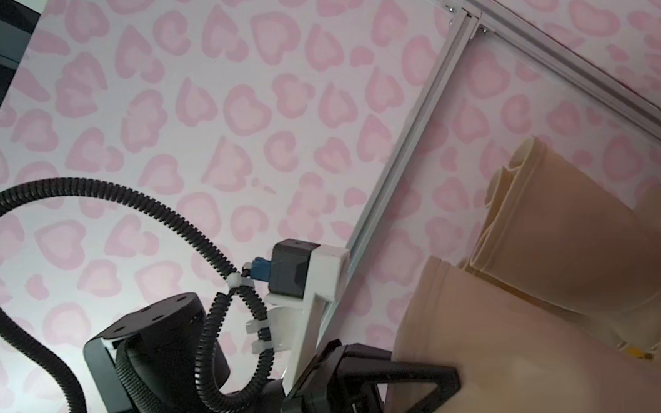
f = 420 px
camera distance difference the spot at column 112, row 26 vs the beige boot at column 600, row 403 - 19in
sensor-to-spot at column 433, row 199 distance - 26in
the spot at column 39, row 129 distance from lens - 29in
the spot at column 145, row 372 z distance from camera - 11in
the spot at column 145, row 372 to the spot at column 39, row 129 dist - 23in
the spot at column 457, row 236 z-depth - 26in
which farther the spot at column 626, row 398 vs the spot at column 280, row 234 - the spot at column 280, row 234
